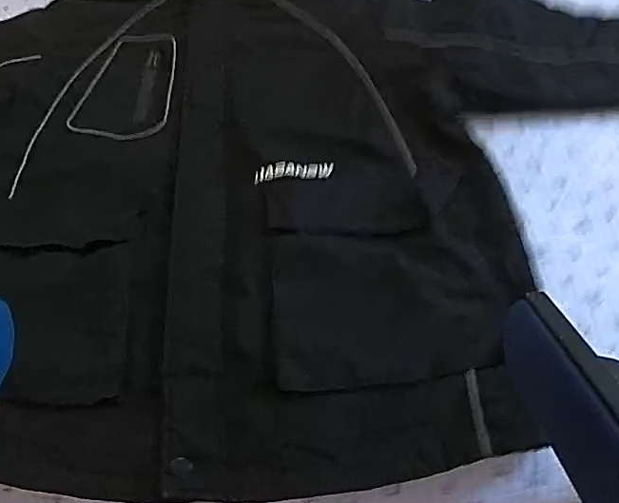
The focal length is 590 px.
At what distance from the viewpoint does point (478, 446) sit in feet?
1.339

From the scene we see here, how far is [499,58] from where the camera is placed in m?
0.635

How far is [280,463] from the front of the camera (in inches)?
16.11

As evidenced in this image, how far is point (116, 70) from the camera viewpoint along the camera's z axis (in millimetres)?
622

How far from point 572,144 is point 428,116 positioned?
17.7cm

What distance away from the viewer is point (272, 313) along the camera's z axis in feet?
1.508

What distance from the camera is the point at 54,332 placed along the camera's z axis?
43.8 cm

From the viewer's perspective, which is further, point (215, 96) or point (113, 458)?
point (215, 96)

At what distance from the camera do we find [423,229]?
1.670 feet

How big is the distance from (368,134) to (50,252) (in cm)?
32.0

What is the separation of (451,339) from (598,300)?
0.164 metres

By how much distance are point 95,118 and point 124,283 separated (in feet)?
0.702

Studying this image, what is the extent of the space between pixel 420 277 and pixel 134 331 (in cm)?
23.4

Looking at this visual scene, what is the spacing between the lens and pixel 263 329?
0.453m

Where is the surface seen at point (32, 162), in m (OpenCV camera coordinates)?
(-0.279, -0.082, 0.542)

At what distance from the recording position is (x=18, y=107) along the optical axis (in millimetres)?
570

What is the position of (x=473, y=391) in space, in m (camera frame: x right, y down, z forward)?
(0.125, 0.111, 0.431)

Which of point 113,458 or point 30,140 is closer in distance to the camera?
point 113,458

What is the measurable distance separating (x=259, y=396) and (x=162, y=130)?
0.959 ft

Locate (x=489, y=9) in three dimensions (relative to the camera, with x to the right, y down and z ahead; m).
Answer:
(0.229, -0.290, 0.658)

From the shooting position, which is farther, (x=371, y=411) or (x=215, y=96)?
(x=215, y=96)
